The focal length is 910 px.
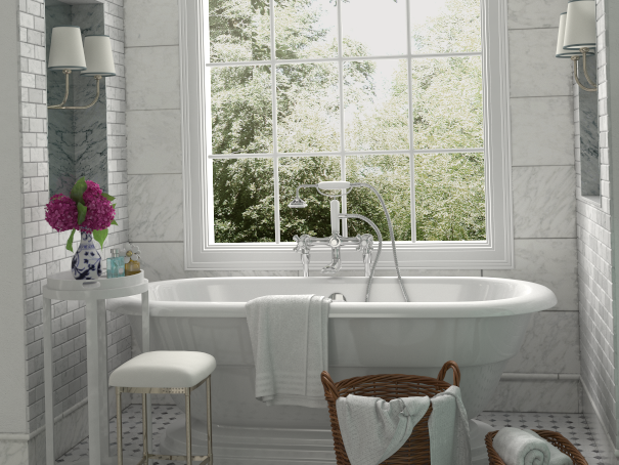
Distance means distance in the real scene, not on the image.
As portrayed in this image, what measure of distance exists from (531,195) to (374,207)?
530cm

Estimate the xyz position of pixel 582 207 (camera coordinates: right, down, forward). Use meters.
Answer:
(1.36, -0.12, 4.49)

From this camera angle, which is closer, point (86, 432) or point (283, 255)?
point (86, 432)

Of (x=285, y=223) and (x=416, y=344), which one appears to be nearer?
(x=416, y=344)

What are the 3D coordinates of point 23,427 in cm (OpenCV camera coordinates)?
(-126, 85, 412)

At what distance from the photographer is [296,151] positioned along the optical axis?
401 inches

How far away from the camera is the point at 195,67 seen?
16.6ft

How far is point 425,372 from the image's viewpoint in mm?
4010

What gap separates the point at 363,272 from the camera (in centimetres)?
501

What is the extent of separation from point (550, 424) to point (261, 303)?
1752 mm

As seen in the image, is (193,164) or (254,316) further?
(193,164)

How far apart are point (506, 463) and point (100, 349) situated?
1.90m

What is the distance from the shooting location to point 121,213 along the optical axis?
16.8 ft

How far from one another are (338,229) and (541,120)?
1.23 metres

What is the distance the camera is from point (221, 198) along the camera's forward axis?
34.1 feet

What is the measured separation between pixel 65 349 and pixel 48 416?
0.49 metres

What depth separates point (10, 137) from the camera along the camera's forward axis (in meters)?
4.01

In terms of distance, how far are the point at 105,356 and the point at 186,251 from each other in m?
1.06

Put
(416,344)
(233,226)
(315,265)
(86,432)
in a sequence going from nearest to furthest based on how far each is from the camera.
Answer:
(416,344) < (86,432) < (315,265) < (233,226)

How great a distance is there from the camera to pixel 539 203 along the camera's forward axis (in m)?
4.81

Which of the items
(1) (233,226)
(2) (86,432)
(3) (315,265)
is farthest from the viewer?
(1) (233,226)

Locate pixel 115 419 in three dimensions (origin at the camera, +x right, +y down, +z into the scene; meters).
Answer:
(-1.05, 1.00, 5.03)

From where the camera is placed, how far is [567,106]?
15.5ft
